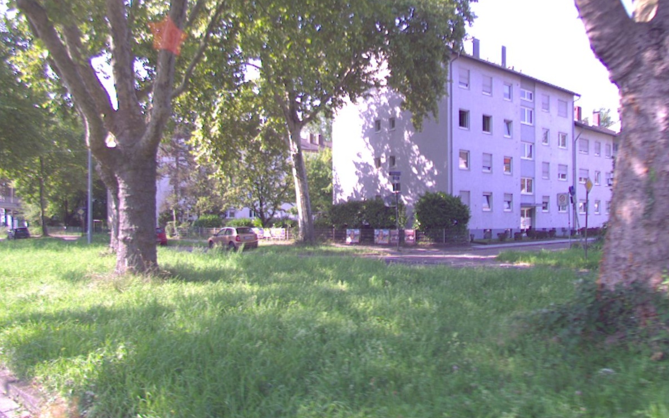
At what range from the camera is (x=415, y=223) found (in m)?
38.6

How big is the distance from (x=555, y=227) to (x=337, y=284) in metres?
39.5

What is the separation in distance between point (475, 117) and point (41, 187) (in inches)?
2110

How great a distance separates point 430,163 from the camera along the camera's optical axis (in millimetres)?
37521

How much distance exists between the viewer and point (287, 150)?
4035 centimetres

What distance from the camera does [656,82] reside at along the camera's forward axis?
14.4ft

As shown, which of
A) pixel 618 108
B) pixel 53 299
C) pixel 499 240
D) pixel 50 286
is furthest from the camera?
pixel 499 240

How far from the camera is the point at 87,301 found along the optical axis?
397 inches

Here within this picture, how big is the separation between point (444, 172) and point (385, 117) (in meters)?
7.03

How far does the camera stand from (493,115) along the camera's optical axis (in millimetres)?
40083

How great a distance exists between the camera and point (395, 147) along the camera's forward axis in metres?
40.3

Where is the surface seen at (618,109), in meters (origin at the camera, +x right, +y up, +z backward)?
(2.58, 0.88, -4.80)

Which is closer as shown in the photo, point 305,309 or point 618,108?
point 618,108

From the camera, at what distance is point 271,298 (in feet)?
28.0

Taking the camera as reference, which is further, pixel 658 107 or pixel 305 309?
pixel 305 309

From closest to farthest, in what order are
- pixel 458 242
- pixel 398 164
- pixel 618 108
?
pixel 618 108
pixel 458 242
pixel 398 164

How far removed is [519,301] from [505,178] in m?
35.0

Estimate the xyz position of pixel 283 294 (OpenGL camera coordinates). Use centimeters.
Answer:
(-84, -140, -950)

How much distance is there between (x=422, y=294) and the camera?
8.78m

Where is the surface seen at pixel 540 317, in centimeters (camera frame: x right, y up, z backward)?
(247, -126, -639)

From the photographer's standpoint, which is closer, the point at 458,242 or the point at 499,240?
the point at 458,242

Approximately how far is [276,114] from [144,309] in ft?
107

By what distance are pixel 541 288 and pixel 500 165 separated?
33812 millimetres
